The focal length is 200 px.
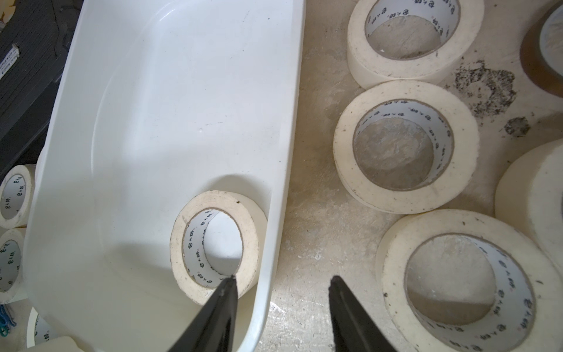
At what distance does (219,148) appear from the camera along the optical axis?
0.912 ft

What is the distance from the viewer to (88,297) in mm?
239

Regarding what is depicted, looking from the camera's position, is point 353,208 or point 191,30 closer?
point 353,208

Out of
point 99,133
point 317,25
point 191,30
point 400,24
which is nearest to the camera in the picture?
point 400,24

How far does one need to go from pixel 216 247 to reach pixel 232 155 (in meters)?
0.115

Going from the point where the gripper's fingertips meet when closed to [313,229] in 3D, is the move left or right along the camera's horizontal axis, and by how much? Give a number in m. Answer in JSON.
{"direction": "right", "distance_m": 0.038}

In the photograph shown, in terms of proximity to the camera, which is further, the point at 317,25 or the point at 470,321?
the point at 317,25

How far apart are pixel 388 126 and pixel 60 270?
43.0 centimetres

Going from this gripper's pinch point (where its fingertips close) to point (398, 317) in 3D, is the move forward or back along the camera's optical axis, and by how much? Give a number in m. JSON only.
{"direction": "forward", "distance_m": 0.068}

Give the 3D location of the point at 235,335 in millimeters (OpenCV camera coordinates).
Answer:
(-35, 118, 156)

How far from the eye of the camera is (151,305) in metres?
0.242

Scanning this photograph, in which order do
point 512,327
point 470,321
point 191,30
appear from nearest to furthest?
point 512,327 → point 470,321 → point 191,30

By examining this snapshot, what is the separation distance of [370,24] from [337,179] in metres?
0.163

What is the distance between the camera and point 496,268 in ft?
0.554

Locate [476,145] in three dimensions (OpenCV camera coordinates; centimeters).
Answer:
(16.1, -2.3, 16.1)

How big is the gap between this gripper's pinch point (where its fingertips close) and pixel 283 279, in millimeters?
146

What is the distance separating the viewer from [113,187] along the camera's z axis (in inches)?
12.29

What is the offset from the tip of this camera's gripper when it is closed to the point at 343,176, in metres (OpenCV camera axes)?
(0.060, -0.049, 0.094)

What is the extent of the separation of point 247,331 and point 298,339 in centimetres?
10.3

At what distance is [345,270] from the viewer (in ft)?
0.691

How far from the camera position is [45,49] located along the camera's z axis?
32.3 centimetres

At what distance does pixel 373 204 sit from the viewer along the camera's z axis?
17.9cm

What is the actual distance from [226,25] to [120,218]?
1.074 ft

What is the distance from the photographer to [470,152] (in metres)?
0.161

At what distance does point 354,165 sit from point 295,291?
0.145 meters

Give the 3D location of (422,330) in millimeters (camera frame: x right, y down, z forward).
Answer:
(114, 115, 157)

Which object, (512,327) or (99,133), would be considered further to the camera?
(99,133)
